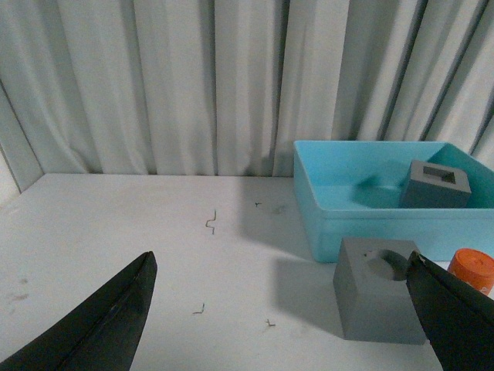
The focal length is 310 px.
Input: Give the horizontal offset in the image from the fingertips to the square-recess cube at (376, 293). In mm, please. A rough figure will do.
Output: 123 mm right.
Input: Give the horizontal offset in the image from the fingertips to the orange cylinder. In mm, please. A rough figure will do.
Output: 248 mm right.
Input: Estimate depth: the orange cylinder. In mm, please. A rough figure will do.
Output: About 347 mm.
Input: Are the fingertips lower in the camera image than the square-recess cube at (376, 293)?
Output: No.
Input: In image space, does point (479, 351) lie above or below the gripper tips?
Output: Below.
